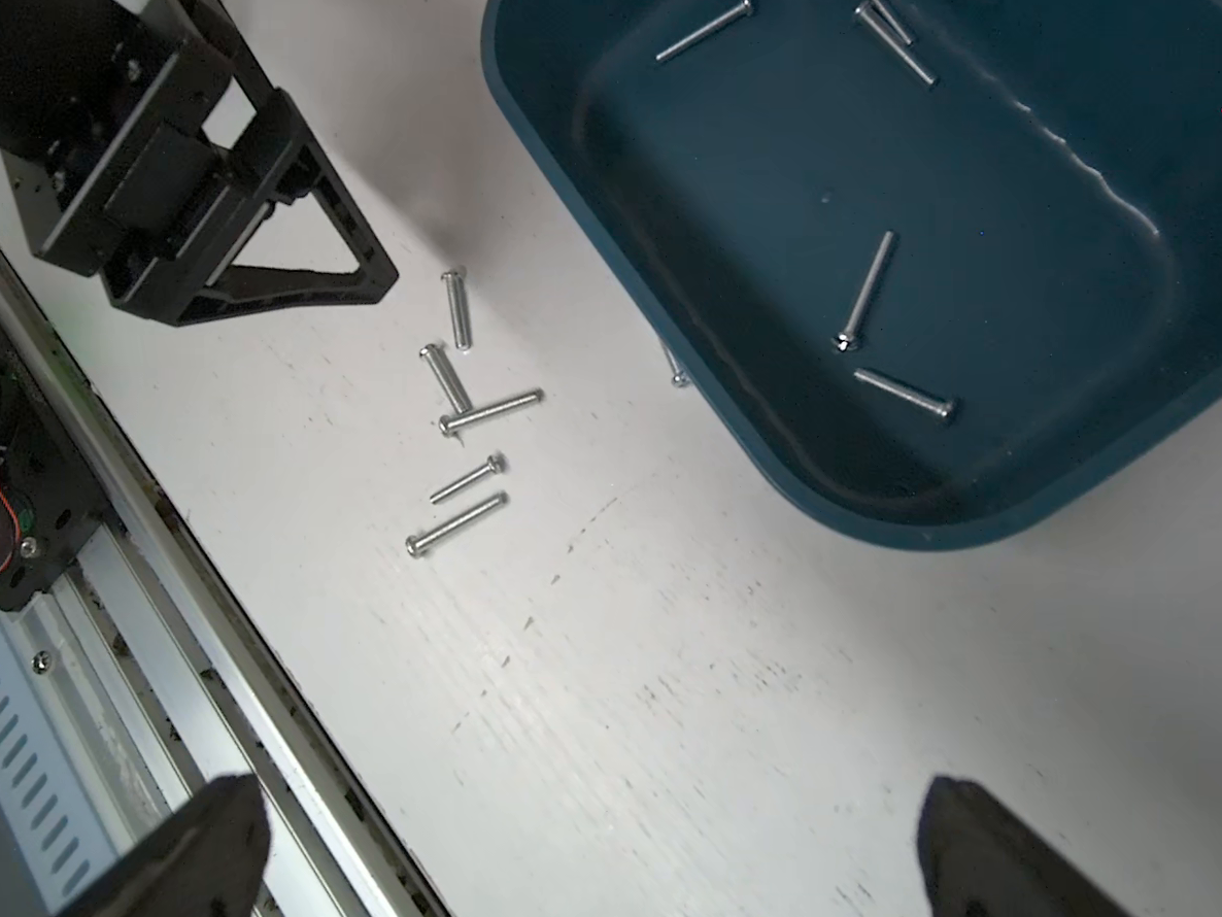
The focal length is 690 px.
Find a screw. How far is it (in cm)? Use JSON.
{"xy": [417, 543], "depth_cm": 28.2}
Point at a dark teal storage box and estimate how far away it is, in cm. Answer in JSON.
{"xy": [1124, 187], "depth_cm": 23.2}
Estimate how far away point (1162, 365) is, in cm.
21.5
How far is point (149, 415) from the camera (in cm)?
34.4
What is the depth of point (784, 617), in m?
0.24
